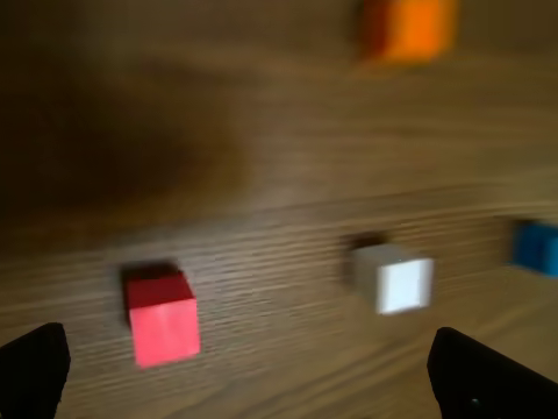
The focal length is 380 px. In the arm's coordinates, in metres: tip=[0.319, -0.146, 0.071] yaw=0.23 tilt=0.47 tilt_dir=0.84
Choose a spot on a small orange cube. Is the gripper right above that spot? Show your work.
Small orange cube: pixel (409, 27)
Going straight down, the gripper lands at: (187, 256)
Offset right in the picture ≈ 0.090 m
Offset up in the picture ≈ 0.097 m
Picture right, in the arm's axes = (cos(yaw), sin(yaw)) = (cos(0.23), sin(0.23)) = (0.974, 0.228)
Picture up, in the arm's axes = (-sin(yaw), cos(yaw)) = (-0.228, 0.974)
Move = offset right × picture right + offset up × picture up = 0.090 × (0.974, 0.228) + 0.097 × (-0.228, 0.974) = (0.066, 0.115) m
Goal = tip + move = (0.319, -0.146) + (0.066, 0.115) = (0.385, -0.031) m
Distance to move = √(0.066² + 0.115²) = 0.133 m
Lined up (within 0.02 m)? 0.133 ≥ 0.02, so no
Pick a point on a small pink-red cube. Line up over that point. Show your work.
Small pink-red cube: pixel (162, 317)
Going straight down, the gripper lands at: (187, 256)
Offset right in the picture ≈ -0.015 m
Offset up in the picture ≈ -0.015 m
Picture right, in the arm's axes = (cos(yaw), sin(yaw)) = (cos(0.23), sin(0.23)) = (0.974, 0.228)
Picture up, in the arm's axes = (-sin(yaw), cos(yaw)) = (-0.228, 0.974)
Move = offset right × picture right + offset up × picture up = -0.015 × (0.974, 0.228) + (-0.015) × (-0.228, 0.974) = (-0.011, -0.018) m
Goal = tip + move = (0.319, -0.146) + (-0.011, -0.018) = (0.308, -0.164) m
Distance to move = √((-0.011)² + (-0.018)²) = 0.021 m
Lined up before moving (within 0.02 m)? 0.021 ≥ 0.02, so no
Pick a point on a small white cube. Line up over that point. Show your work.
Small white cube: pixel (393, 277)
Going straight down, the gripper lands at: (187, 256)
Offset right in the picture ≈ 0.092 m
Offset up in the picture ≈ -0.012 m
Picture right, in the arm's axes = (cos(yaw), sin(yaw)) = (cos(0.23), sin(0.23)) = (0.974, 0.228)
Picture up, in the arm's axes = (-sin(yaw), cos(yaw)) = (-0.228, 0.974)
Move = offset right × picture right + offset up × picture up = 0.092 × (0.974, 0.228) + (-0.012) × (-0.228, 0.974) = (0.092, 0.009) m
Goal = tip + move = (0.319, -0.146) + (0.092, 0.009) = (0.411, -0.137) m
Distance to move = √(0.092² + 0.009²) = 0.092 m
Lined up before moving (within 0.02 m)? 0.092 ≥ 0.02, so no
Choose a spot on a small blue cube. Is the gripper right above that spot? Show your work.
Small blue cube: pixel (552, 247)
Going straight down, the gripper lands at: (187, 256)
Offset right in the picture ≈ 0.213 m
Offset up in the picture ≈ -0.012 m, ignoring height (the point only appears above the landing spot because of the viewpoint)
Picture right, in the arm's axes = (cos(yaw), sin(yaw)) = (cos(0.23), sin(0.23)) = (0.974, 0.228)
Picture up, in the arm's axes = (-sin(yaw), cos(yaw)) = (-0.228, 0.974)
Move = offset right × picture right + offset up × picture up = 0.213 × (0.974, 0.228) + (-0.012) × (-0.228, 0.974) = (0.210, 0.037) m
Goal = tip + move = (0.319, -0.146) + (0.210, 0.037) = (0.529, -0.109) m
Distance to move = √(0.210² + 0.037²) = 0.213 m
Lined up (within 0.02 m)? 0.213 ≥ 0.02, so no
